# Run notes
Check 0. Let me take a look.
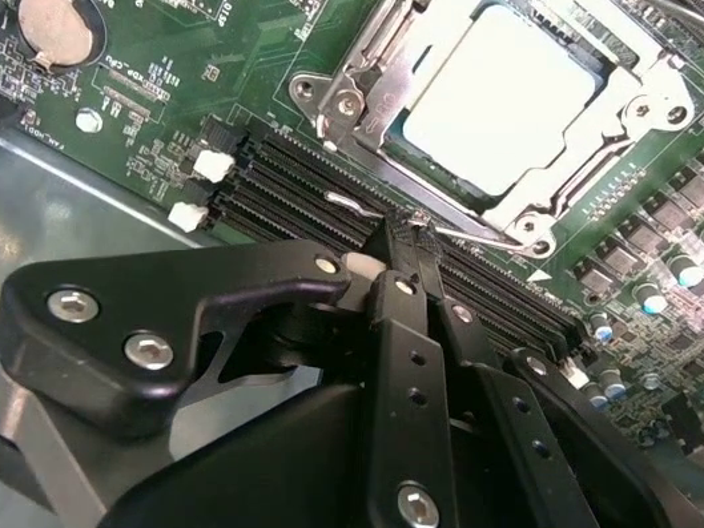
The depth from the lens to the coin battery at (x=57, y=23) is 15 cm.
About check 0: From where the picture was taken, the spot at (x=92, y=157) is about 17 cm away.
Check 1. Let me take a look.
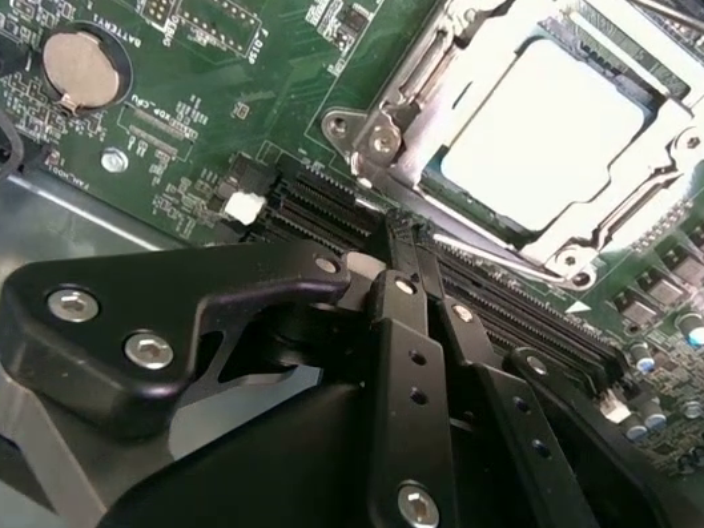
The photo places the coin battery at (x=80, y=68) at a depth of 14 cm.
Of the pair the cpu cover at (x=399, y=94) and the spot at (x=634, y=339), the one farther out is the spot at (x=634, y=339).
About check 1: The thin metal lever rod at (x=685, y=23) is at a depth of 13 cm.
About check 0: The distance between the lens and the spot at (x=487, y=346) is 11 cm.
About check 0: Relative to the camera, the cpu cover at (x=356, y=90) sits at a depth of 15 cm.
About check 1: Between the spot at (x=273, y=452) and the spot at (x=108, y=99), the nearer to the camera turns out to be the spot at (x=273, y=452).
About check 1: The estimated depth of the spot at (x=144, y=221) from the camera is 18 cm.
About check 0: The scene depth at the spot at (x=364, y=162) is 17 cm.
